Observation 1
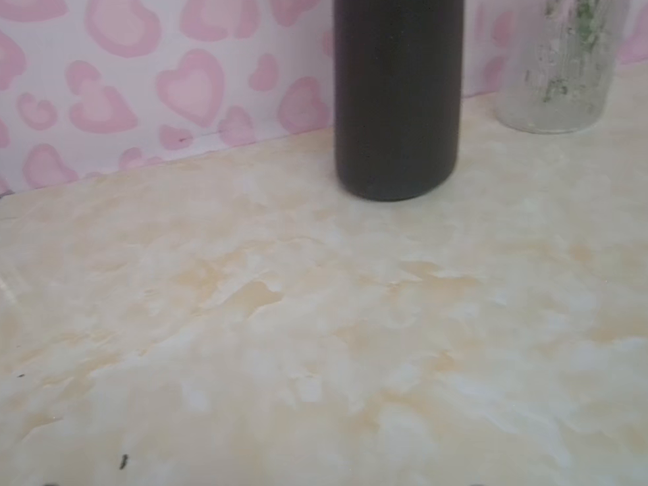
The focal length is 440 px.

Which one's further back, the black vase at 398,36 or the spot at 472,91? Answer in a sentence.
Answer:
The spot at 472,91 is more distant.
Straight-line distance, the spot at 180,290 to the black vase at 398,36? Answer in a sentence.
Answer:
My estimate is 21.9 cm.
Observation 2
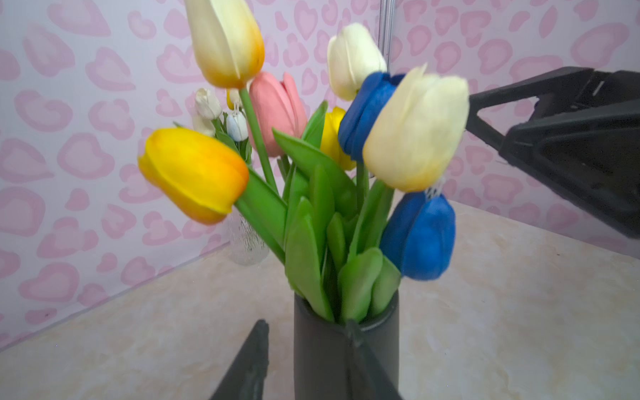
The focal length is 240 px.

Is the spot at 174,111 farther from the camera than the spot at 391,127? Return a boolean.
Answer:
True
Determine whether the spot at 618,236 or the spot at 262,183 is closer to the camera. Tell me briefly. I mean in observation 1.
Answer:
Going with the spot at 618,236.
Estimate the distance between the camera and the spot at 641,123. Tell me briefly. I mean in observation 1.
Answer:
About 42.4 cm.
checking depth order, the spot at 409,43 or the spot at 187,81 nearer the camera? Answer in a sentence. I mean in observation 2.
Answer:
The closer one is the spot at 187,81.
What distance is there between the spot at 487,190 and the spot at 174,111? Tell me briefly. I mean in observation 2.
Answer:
About 81.4 cm.
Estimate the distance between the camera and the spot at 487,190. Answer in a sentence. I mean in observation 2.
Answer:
I'd say 71.4 cm.
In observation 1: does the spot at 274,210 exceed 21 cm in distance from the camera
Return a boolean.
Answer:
True
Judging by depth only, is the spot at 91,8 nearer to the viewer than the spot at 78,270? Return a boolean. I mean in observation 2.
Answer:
True
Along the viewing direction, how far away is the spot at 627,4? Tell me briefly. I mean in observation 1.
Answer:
38.9 cm or so.
